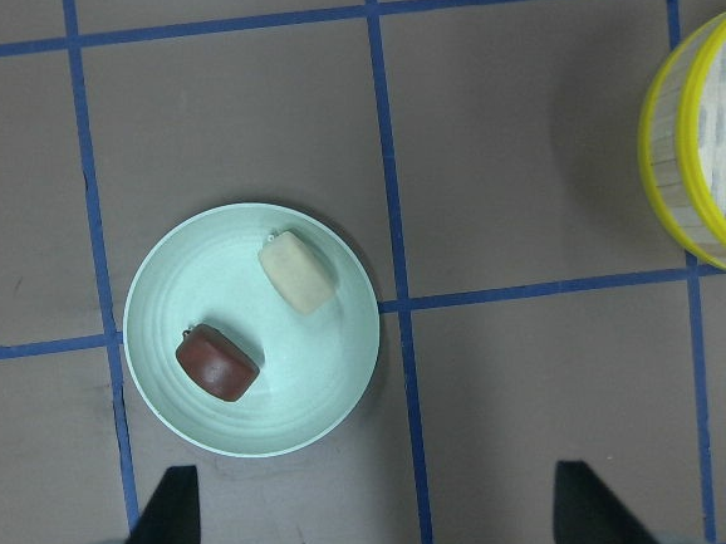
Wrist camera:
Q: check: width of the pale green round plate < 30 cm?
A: yes
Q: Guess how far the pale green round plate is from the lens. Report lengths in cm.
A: Close to 47.8 cm.
